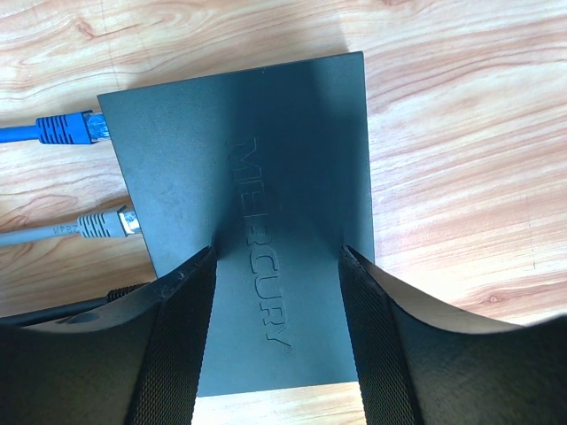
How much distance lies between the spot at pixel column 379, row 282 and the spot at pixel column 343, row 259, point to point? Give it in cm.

Approx. 4.2 cm.

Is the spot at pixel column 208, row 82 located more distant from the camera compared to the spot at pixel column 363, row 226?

Nope.

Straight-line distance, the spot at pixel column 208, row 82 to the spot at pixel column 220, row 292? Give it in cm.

Approx. 9.0 cm.

